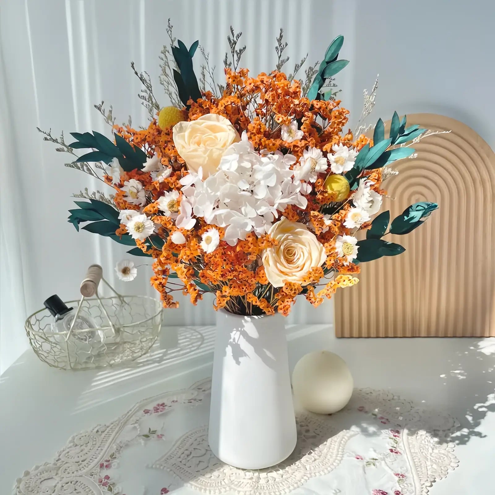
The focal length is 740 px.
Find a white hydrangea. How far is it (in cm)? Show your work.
Pixel: (244, 190)
Edge pixels: (182, 200), (298, 180)
Size in the image = √((298 - 182)² + (200 - 180)²) = 118 px
Physical size ≈ 13.6 cm
Distance from the camera = focal length × physical size / size in the image = 740 × 13.6 / 118 = 85.3 cm
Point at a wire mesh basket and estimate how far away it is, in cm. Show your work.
Pixel: (102, 339)
Edge pixels: (31, 344), (162, 316)
Size in the image = √((162 - 31)² + (344 - 316)²) = 134 px
Physical size ≈ 23.1 cm
Distance from the camera = focal length × physical size / size in the image = 740 × 23.1 / 134 = 127.6 cm
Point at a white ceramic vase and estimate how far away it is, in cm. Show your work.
Pixel: (251, 393)
Edge pixels: (248, 317), (253, 469)
Size in the image = √((253 - 248)² + (469 - 317)²) = 152 px
Physical size ≈ 19.8 cm
Distance from the camera = focal length × physical size / size in the image = 740 × 19.8 / 152 = 96.4 cm
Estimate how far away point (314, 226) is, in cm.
87.6
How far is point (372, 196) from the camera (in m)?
0.871
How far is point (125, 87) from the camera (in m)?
1.294
